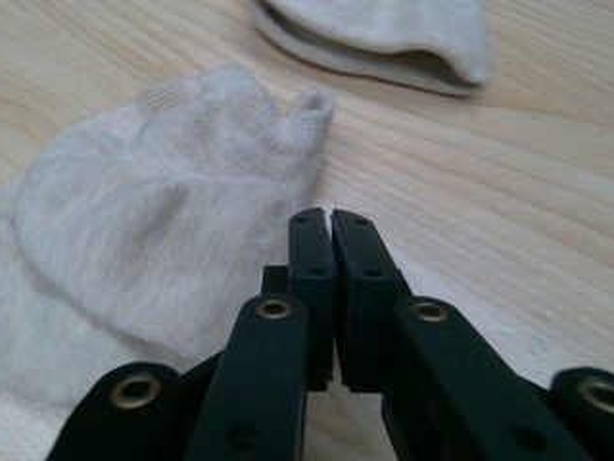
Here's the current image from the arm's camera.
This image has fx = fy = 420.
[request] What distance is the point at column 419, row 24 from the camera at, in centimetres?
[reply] I'd say 13.8 centimetres.
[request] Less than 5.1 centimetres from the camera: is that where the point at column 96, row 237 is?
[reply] no
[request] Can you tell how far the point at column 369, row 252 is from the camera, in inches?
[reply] About 3.2 inches.
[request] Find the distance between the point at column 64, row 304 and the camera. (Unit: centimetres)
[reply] 9.1 centimetres, roughly.
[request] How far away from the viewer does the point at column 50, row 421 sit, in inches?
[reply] Somewhere near 3.6 inches.
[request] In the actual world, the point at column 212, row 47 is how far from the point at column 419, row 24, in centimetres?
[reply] 7.5 centimetres or so.
